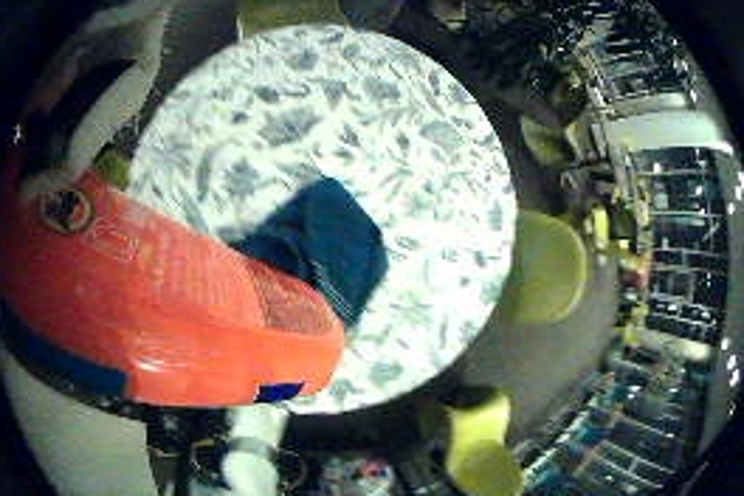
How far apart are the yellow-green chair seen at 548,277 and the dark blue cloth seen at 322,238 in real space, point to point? I'd say 82.6 centimeters.
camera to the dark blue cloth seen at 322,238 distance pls Roughly 31.3 centimeters from the viewpoint.
